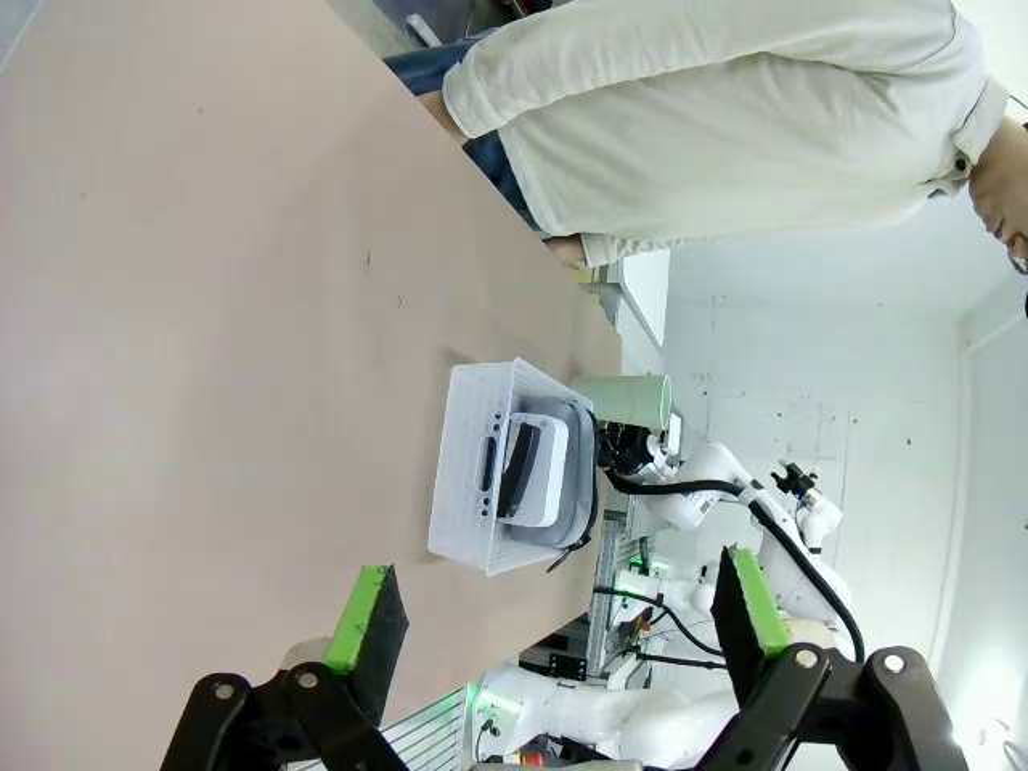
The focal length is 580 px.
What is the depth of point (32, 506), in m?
0.21
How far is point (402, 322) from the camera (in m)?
0.51
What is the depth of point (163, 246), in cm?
27.6
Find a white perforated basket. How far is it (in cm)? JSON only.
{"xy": [487, 392], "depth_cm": 57.6}
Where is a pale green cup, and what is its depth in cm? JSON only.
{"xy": [636, 400], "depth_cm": 88.8}
